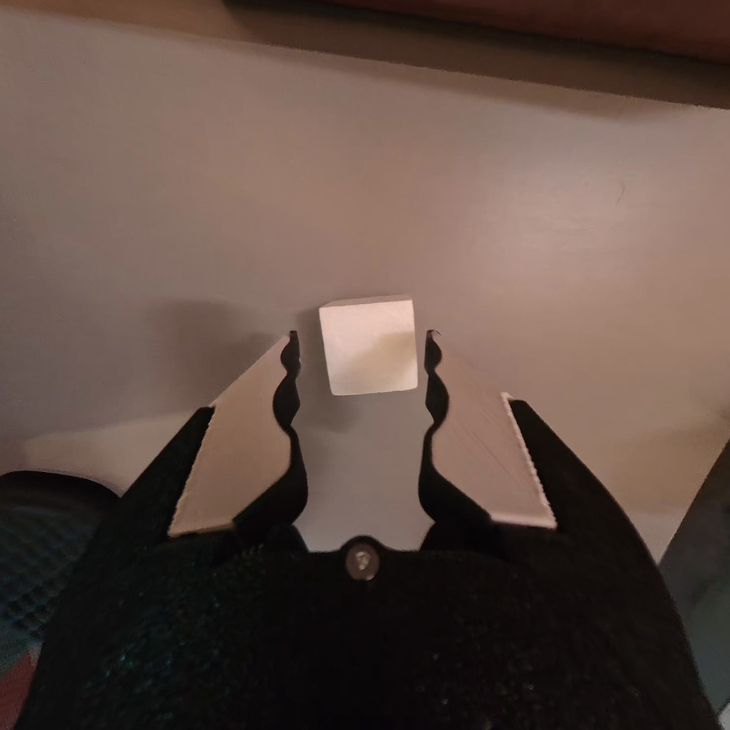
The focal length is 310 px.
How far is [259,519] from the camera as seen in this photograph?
0.211 ft

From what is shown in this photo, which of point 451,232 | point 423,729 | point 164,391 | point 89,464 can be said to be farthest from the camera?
point 89,464

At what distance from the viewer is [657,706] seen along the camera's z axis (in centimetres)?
4.0

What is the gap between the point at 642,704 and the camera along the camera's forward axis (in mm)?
38

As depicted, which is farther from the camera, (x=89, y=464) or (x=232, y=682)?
(x=89, y=464)

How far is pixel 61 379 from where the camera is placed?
0.227 m

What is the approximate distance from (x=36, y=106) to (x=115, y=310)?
0.390ft

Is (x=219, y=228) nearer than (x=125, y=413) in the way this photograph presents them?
Yes

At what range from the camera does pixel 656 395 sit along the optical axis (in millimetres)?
213

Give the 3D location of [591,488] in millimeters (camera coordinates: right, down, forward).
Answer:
(50, 28, 68)

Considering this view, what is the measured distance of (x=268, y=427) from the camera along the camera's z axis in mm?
83

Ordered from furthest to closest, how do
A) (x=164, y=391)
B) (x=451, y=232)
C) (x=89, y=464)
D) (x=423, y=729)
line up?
(x=89, y=464) > (x=164, y=391) > (x=451, y=232) > (x=423, y=729)

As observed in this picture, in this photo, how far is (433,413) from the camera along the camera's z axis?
111 millimetres

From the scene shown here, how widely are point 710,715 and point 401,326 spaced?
0.135 metres

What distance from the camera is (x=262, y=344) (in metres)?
0.214

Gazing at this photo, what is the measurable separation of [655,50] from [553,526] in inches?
10.99

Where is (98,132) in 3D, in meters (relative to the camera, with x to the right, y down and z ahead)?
(-0.158, -0.138, 0.181)

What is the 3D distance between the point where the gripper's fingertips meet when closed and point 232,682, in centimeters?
12.7

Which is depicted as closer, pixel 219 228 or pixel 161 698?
pixel 161 698

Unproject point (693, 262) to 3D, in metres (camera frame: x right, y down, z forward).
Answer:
(0.202, -0.063, 0.189)

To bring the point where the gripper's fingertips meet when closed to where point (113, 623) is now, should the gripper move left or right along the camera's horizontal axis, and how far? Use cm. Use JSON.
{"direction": "left", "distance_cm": 3.8}

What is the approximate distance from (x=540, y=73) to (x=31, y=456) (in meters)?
0.458

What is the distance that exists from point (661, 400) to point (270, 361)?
26.4cm

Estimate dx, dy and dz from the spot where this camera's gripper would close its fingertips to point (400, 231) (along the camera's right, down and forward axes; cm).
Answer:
(2.3, -6.9, 3.8)

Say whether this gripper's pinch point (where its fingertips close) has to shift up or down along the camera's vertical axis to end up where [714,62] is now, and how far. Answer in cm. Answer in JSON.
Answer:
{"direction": "up", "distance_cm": 16.8}

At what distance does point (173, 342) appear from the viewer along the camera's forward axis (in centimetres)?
21.6

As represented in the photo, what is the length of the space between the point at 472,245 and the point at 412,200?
0.046m
